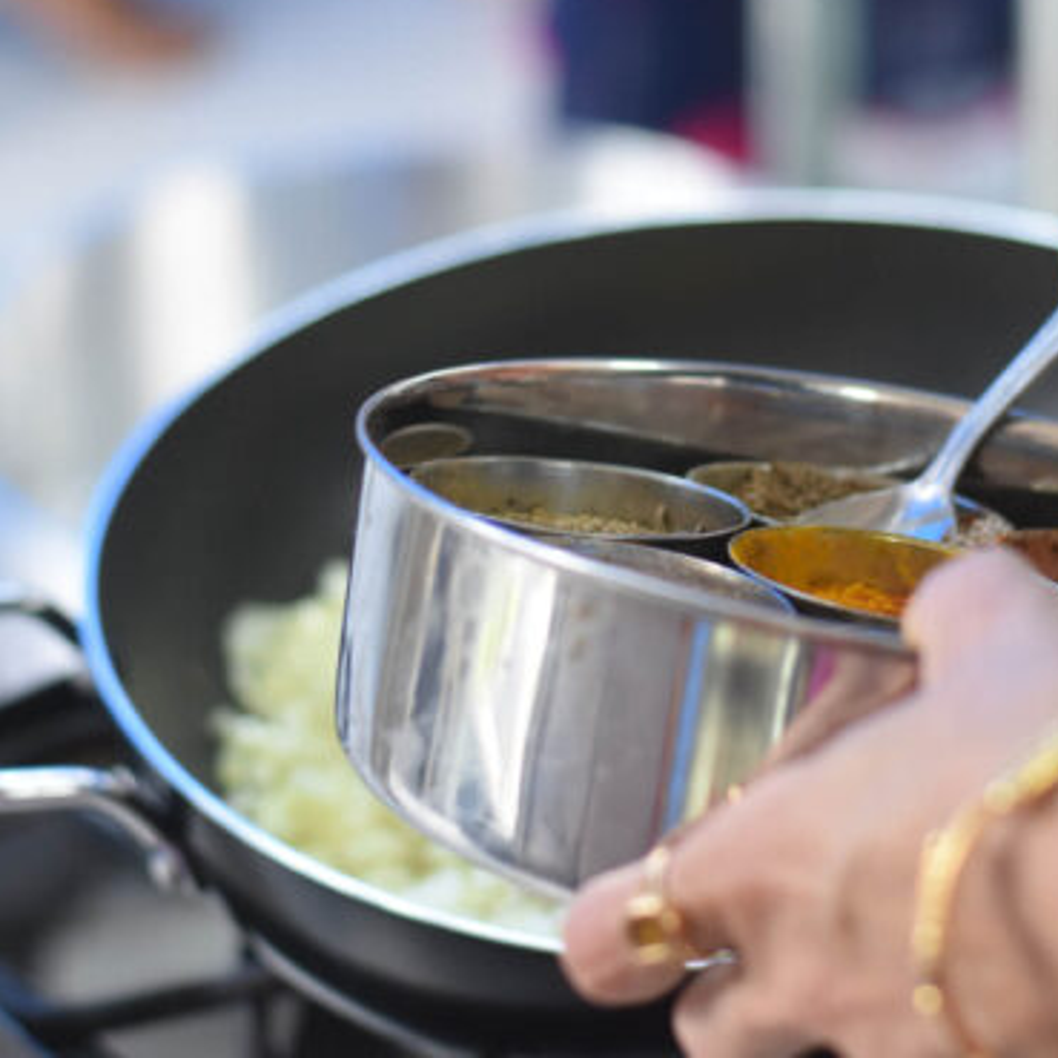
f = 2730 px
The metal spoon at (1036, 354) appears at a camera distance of 562mm.
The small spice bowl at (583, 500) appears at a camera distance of 521mm.
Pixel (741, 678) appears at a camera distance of 433mm.
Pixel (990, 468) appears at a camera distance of 559mm.
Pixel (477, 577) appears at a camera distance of 454mm.
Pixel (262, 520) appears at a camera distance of 755mm.
